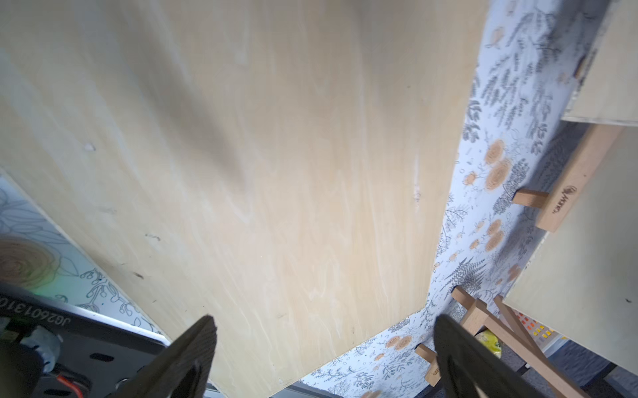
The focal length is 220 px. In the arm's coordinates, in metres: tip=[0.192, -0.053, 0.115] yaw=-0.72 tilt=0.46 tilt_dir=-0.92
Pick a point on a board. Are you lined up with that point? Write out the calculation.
Board: at (242, 155)
Where the gripper would land: (267, 205)
Error right in the image ~ -0.010 m
Error up in the image ~ 0.039 m
Image right, in the arm's axes = (cos(yaw), sin(yaw)) = (cos(-0.72), sin(-0.72)) = (0.752, -0.659)
Image up, in the arm's axes = (-sin(yaw), cos(yaw)) = (0.659, 0.752)
Move = error right * image right + error up * image up = -0.010 * (0.752, -0.659) + 0.039 * (0.659, 0.752) = (0.018, 0.036) m
Target = tip + move = (0.192, -0.053) + (0.018, 0.036) = (0.210, -0.017) m
Distance to move = sqrt(0.018**2 + 0.036**2) = 0.040 m
Lined up (within 0.02 m)? 0.040 >= 0.02, so no
